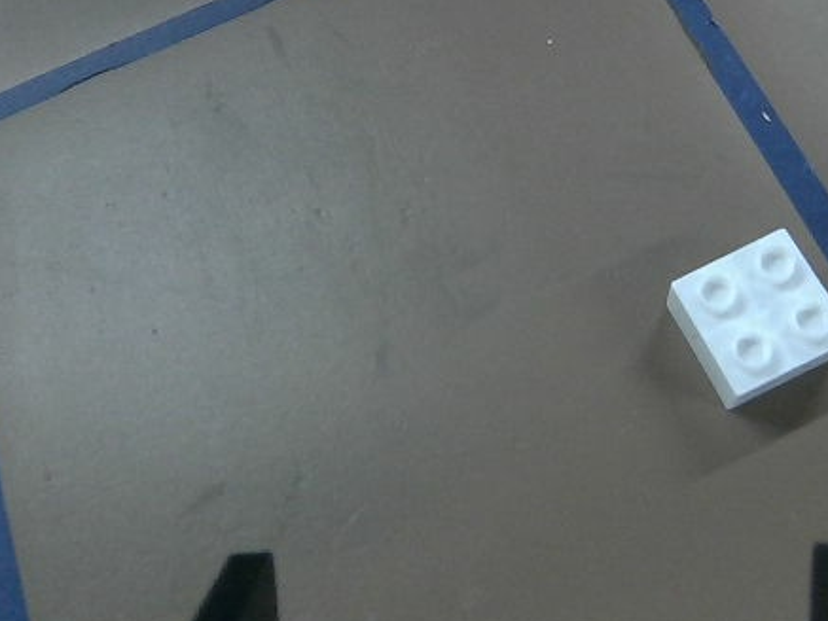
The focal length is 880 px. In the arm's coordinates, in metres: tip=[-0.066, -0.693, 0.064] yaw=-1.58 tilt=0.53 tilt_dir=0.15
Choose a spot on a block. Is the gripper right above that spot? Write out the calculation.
Block: at (758, 319)
Going straight down, the gripper lands at: (548, 587)
Offset right in the picture ~ 0.053 m
Offset up in the picture ~ 0.057 m
Picture right, in the arm's axes = (cos(yaw), sin(yaw)) = (cos(-1.58), sin(-1.58)) = (-0.009, -1.000)
Picture up, in the arm's axes = (-sin(yaw), cos(yaw)) = (1.000, -0.009)
Move = offset right * picture right + offset up * picture up = 0.053 * (-0.009, -1.000) + 0.057 * (1.000, -0.009) = (0.057, -0.054) m
Goal = tip + move = (-0.066, -0.693) + (0.057, -0.054) = (-0.009, -0.747) m
Distance to move = sqrt(0.057**2 + (-0.054)**2) = 0.079 m
Lined up (within 0.02 m)? 0.079 >= 0.02, so no
